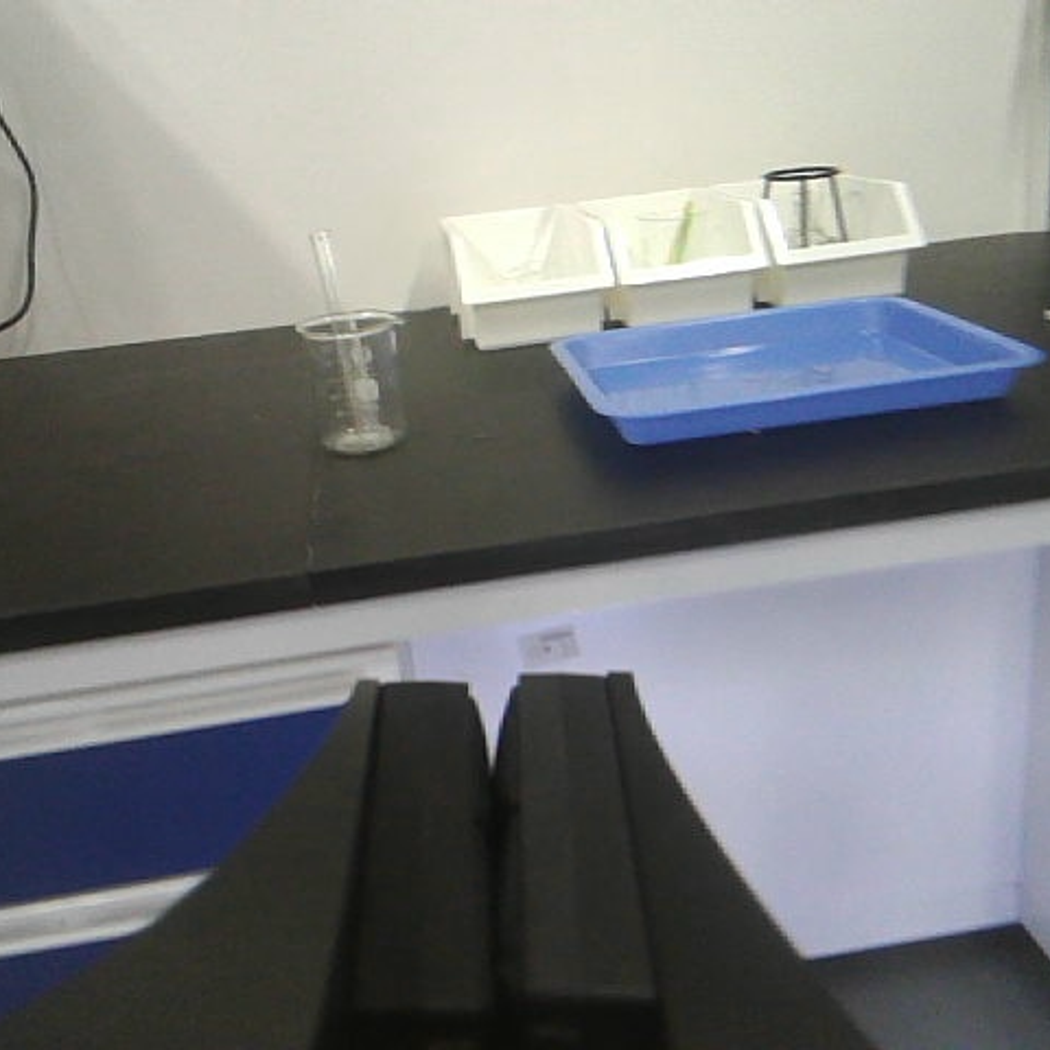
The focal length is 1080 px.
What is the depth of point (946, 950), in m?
1.275
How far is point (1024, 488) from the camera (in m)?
0.682
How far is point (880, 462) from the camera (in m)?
0.711
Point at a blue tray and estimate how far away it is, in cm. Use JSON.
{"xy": [838, 359], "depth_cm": 94.4}
